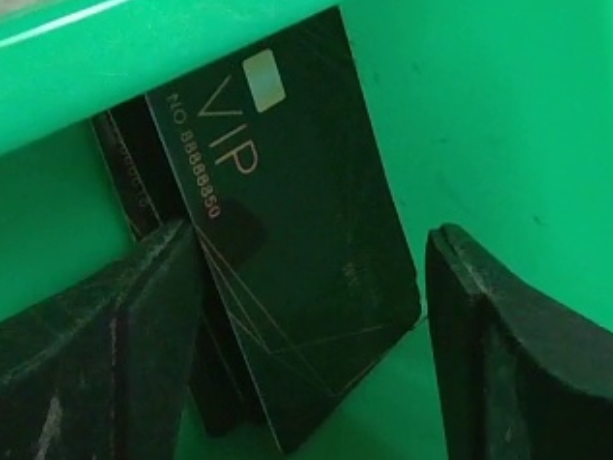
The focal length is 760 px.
How far is point (468, 223) beyond point (515, 68) as seen from the camera?
a) 7.0 centimetres
b) 3.3 centimetres
c) 1.6 centimetres
b) 3.3 centimetres
Given point (555, 163) and point (356, 379), return the one farther from the camera.
a) point (555, 163)
b) point (356, 379)
b) point (356, 379)
What's the depth to point (341, 174)?
a) 16.0 centimetres
b) 25.6 centimetres
a) 16.0 centimetres
Tell me the distance from the viewpoint to point (364, 215).
a) 29.6 centimetres
b) 16.6 centimetres
b) 16.6 centimetres
Could you estimate how far point (279, 319) is from the camera?
a) 154.0 centimetres
b) 33.7 centimetres
c) 15.7 centimetres
d) 72.0 centimetres
c) 15.7 centimetres
